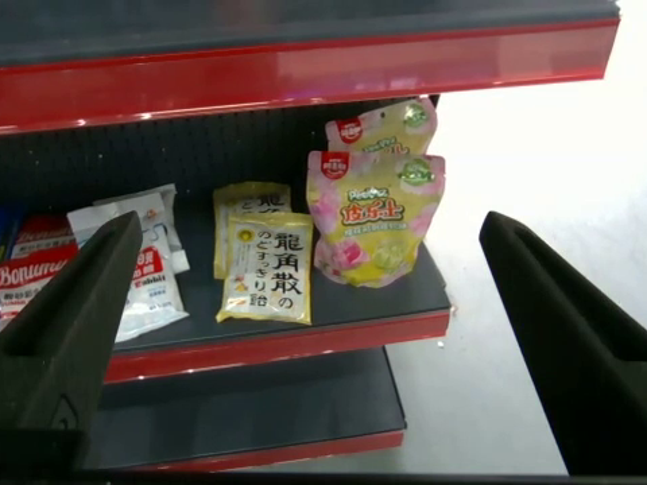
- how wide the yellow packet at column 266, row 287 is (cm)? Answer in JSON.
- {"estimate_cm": 12.0}
